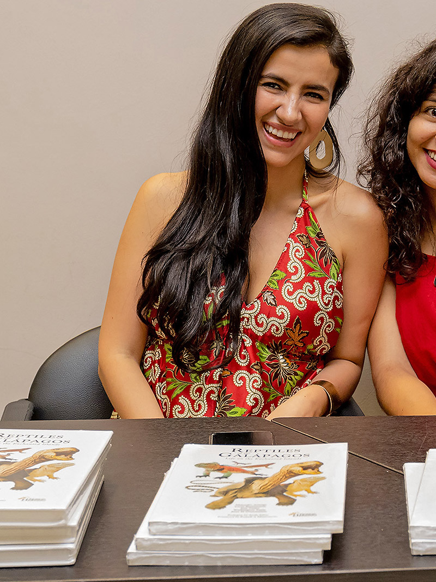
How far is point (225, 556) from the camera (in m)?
0.835
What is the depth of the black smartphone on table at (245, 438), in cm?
118.4
